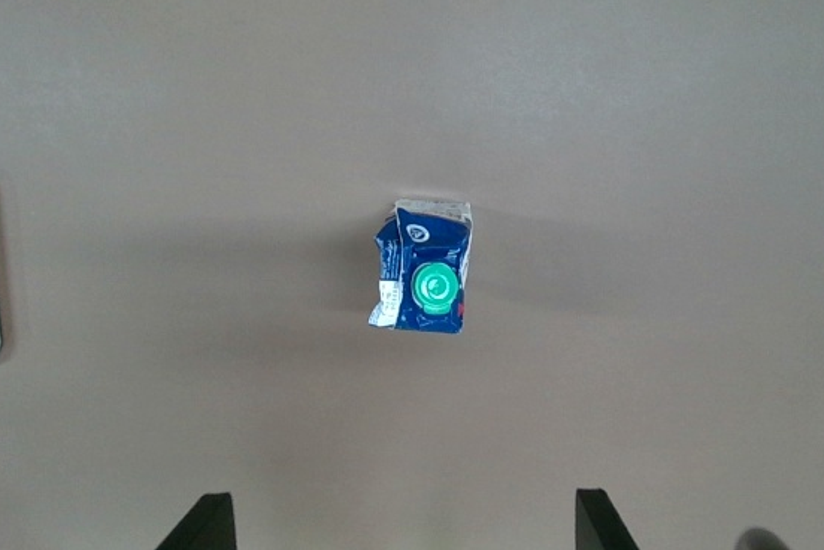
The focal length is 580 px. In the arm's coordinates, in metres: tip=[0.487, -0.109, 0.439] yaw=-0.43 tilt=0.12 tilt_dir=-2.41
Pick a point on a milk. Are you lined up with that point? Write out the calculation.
Milk: at (426, 284)
Going straight down, the gripper lands at: (440, 300)
Offset right in the picture ≈ -0.010 m
Offset up in the picture ≈ 0.011 m
Picture right, in the arm's axes = (cos(yaw), sin(yaw)) = (cos(-0.43), sin(-0.43)) = (0.909, -0.417)
Picture up, in the arm's axes = (-sin(yaw), cos(yaw)) = (0.417, 0.909)
Move = offset right · picture right + offset up · picture up = -0.010 · (0.909, -0.417) + 0.011 · (0.417, 0.909) = (-0.005, 0.014) m
Goal = tip + move = (0.487, -0.109) + (-0.005, 0.014) = (0.482, -0.095) m
Length of the move = √((-0.005)² + 0.014²) = 0.015 m
Lined up (within 0.02 m)? 0.015 < 0.02, so yes
